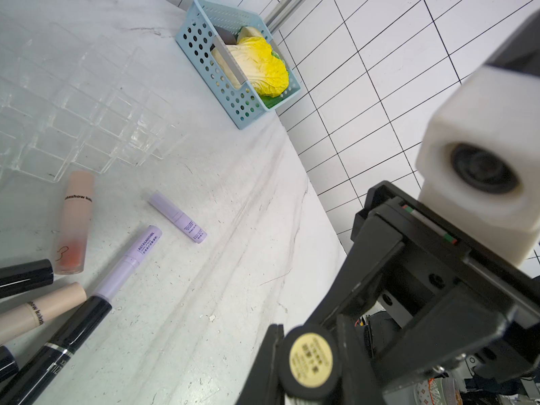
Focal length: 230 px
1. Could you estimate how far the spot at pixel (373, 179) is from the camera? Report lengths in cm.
64.6 cm.
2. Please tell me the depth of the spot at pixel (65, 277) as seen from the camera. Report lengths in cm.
21.8 cm.
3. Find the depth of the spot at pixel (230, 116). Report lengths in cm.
47.6 cm.
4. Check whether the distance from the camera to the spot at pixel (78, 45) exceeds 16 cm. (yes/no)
Yes.
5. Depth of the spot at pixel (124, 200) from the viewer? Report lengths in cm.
27.5 cm.
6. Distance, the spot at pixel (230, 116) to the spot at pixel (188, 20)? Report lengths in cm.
15.8 cm.
